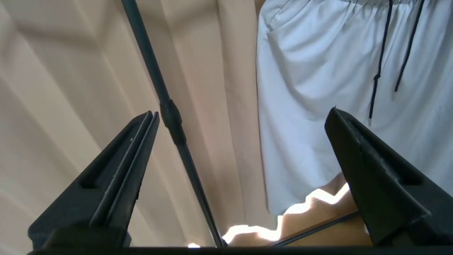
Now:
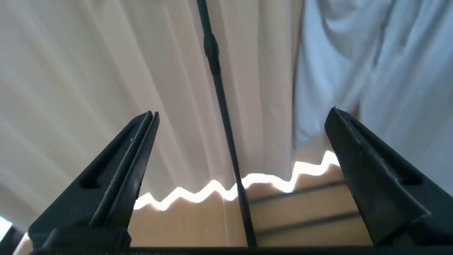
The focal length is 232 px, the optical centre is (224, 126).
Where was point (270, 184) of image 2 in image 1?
[255, 234]
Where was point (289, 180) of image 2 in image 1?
[275, 229]
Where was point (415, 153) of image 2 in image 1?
hidden
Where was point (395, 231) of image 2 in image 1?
on the gripper
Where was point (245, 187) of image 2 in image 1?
[228, 241]
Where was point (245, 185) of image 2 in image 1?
[228, 239]
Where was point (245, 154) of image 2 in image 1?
[224, 206]
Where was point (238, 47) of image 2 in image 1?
[203, 99]
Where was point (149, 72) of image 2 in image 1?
[96, 141]
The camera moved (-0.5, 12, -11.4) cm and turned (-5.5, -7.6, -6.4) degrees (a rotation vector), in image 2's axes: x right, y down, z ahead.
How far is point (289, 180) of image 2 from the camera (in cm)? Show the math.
Same point in image 1: (275, 229)
Lens distortion: small
Corrected for the turn = (275, 229) rotated by (5.5, 7.6, 6.4) degrees = (295, 213)
Parallax in y = 213 - 180 = 33 px
Pixels from centre = 213 - 126 = 87 px
Depth = (focal length · move down - pixels from centre · move ahead) / parallax = (232 · 12 - 87 · (-11.4)) / 33 = (2784 - (-991.8)) / 33 = 3775.8 / 33 = 114.4 cm
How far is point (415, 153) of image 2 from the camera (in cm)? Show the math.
Same point in image 1: hidden, so can't triangulate
Depth ≈ 61.3 cm
